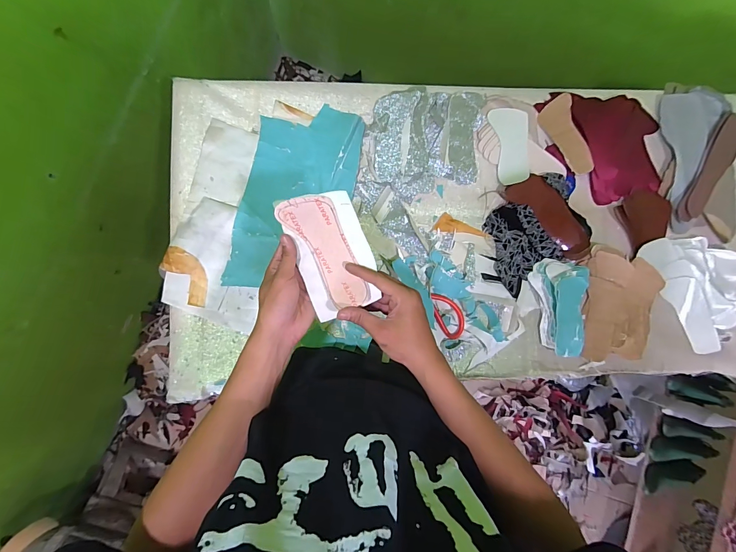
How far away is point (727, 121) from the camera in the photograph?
2.303ft

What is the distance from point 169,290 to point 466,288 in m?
0.565

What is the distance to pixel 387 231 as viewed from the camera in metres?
0.686

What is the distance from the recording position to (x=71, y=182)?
71.9 centimetres

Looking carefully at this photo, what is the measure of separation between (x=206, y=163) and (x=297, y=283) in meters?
0.388

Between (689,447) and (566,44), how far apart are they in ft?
4.864

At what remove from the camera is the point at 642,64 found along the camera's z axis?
109.4 cm

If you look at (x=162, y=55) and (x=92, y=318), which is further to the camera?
(x=92, y=318)

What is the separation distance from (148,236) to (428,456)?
41.48 inches

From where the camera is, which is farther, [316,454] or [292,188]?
[292,188]

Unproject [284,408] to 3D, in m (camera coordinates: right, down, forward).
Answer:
(-0.095, 0.150, 0.388)

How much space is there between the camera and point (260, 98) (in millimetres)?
679

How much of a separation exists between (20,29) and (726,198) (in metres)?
1.304

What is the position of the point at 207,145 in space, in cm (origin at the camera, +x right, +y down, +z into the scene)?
(-30.7, -25.1, 65.7)

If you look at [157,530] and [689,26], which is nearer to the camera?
[157,530]

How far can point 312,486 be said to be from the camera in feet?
0.921

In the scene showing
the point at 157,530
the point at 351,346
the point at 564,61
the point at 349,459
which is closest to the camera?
the point at 349,459

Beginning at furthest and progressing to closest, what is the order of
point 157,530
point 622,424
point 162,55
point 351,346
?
point 622,424
point 162,55
point 351,346
point 157,530

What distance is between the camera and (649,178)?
0.724 m

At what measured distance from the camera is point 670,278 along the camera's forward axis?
28.22 inches

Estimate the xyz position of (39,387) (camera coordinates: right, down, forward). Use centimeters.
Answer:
(-81.7, 27.7, 85.2)

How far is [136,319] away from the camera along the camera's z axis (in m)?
1.151

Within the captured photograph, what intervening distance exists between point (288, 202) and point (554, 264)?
545mm
